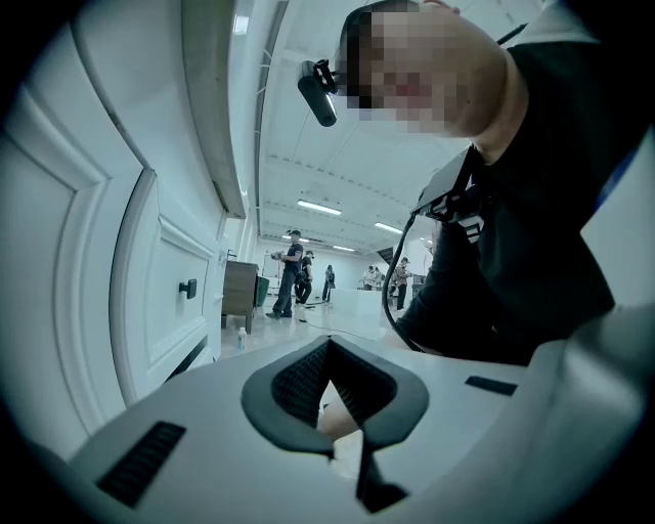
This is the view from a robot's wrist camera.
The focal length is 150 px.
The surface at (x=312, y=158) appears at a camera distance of 2.794 m.
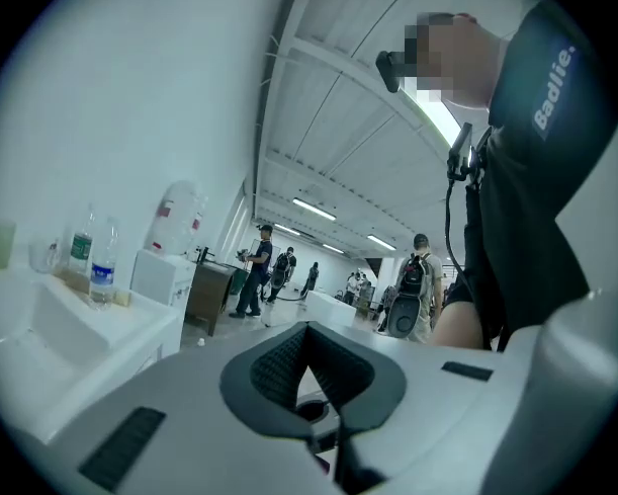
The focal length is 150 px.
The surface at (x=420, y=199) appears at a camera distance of 2.517 m.
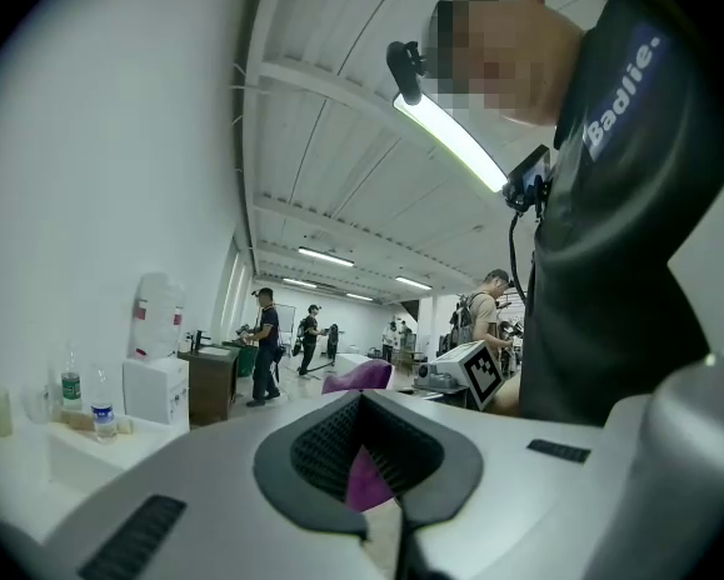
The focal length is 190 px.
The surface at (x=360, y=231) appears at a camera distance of 3.293 m.
